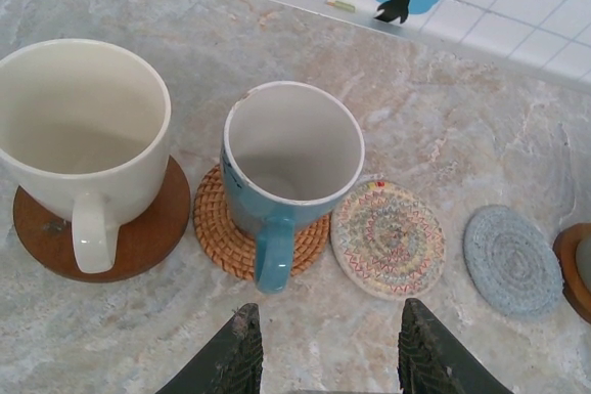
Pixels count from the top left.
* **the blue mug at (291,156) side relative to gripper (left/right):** left
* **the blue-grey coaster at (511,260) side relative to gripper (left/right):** right
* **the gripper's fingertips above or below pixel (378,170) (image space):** below
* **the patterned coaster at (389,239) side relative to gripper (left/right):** right
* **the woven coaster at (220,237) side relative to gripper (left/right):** left
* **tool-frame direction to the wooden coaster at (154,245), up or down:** down
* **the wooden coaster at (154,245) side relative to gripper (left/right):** left
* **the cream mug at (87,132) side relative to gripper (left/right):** left
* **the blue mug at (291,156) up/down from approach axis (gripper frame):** 45 mm down
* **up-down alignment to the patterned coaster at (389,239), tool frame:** 125 mm down
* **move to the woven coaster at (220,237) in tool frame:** 80 mm left, 98 mm down, 173 mm forward
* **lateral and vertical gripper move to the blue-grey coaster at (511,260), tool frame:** 171 mm right, 162 mm down
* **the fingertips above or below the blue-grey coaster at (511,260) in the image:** below
